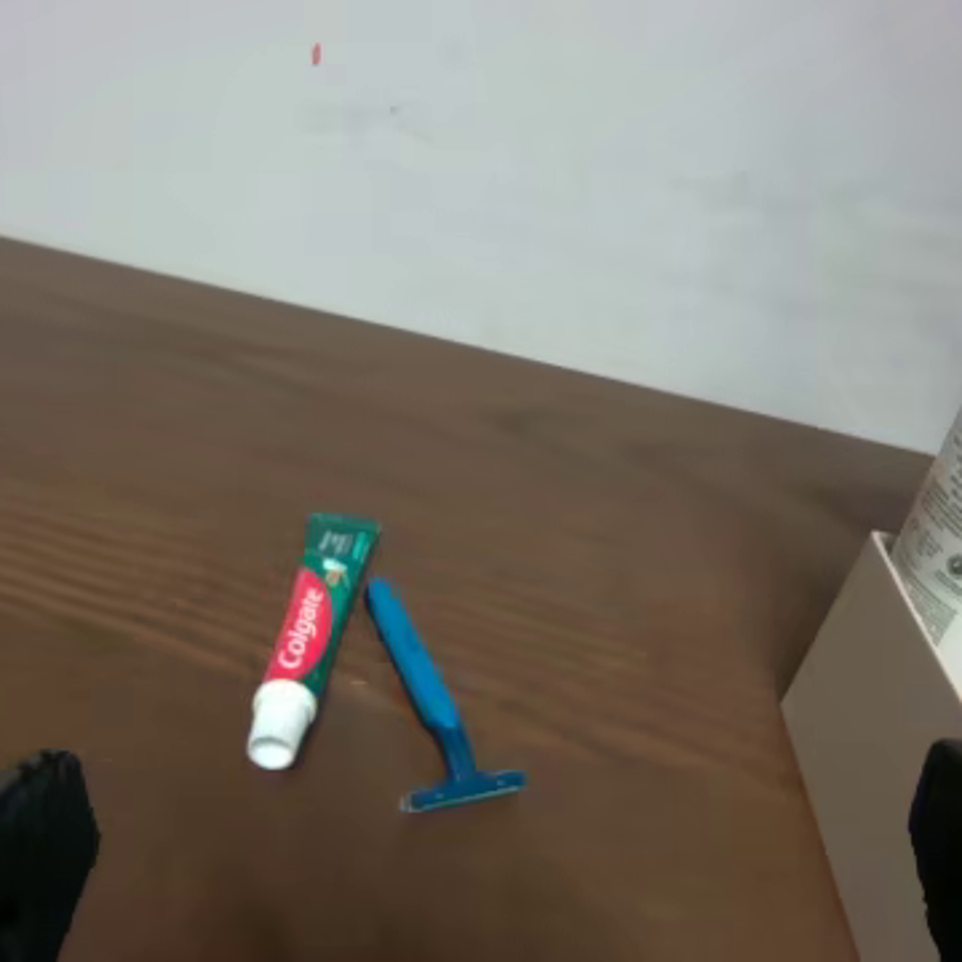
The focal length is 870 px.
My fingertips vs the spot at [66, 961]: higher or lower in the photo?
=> The fingertips are higher in the photo.
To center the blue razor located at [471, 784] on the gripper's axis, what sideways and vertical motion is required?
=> The in-plane displacement from the gripper axis to the blue razor located at [471, 784] amounts to 0.004 meters to the left and 0.148 meters down.
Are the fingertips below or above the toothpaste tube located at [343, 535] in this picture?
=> In the picture, the fingertips are below the toothpaste tube located at [343, 535].
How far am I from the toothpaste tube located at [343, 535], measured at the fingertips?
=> Looks like 0.300 meters.
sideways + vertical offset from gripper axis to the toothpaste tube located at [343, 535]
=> Go 0.063 meters to the left and 0.119 meters down.
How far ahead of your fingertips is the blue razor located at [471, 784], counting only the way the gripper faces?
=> Approx. 0.148 meters.
